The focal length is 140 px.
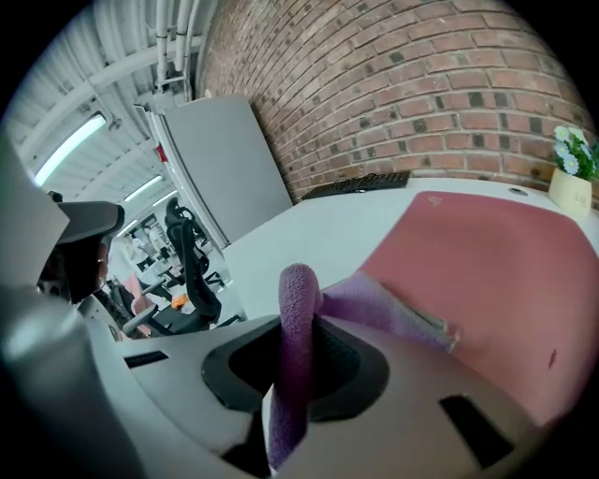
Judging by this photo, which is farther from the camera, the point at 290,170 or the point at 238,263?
the point at 290,170

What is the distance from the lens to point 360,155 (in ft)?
1.615

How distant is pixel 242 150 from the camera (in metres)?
0.680

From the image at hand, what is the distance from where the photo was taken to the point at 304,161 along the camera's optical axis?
0.730 meters

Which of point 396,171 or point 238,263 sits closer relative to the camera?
point 238,263

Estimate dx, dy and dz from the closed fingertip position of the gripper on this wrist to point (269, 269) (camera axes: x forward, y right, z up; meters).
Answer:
(0.155, -0.051, 0.004)

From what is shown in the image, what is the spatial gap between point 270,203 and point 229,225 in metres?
0.286

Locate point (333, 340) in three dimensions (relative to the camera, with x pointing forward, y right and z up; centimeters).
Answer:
(7.3, 2.0, -5.7)

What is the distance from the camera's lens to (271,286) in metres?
0.216

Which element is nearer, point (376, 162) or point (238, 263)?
point (238, 263)

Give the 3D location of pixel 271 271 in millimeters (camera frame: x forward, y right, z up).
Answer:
(253, -50, -51)

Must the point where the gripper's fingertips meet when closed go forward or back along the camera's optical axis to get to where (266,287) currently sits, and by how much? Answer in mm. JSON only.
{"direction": "forward", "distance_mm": 113}

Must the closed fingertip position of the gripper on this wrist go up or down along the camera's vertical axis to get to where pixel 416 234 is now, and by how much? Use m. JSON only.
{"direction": "up", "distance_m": 0.068}

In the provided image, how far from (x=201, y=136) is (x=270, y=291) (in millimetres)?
838

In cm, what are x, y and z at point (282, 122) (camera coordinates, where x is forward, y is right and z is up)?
(64.9, -9.8, 69.2)

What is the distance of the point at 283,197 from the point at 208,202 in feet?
1.492

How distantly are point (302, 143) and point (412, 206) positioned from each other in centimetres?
65.4

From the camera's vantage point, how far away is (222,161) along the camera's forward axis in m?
0.629

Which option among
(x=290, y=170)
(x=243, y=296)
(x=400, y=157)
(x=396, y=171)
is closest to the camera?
(x=243, y=296)

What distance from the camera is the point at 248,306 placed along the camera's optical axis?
0.646 feet

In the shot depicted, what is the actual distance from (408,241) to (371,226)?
8.2 cm

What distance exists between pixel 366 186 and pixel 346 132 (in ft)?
0.908

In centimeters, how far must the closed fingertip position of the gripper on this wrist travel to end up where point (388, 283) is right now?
11.0

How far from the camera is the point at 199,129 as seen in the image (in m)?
0.514

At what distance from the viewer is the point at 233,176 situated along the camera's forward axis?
0.683m

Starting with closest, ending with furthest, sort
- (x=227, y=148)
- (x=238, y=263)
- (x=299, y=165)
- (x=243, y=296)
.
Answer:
(x=243, y=296), (x=238, y=263), (x=227, y=148), (x=299, y=165)

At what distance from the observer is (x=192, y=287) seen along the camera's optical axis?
2.229ft
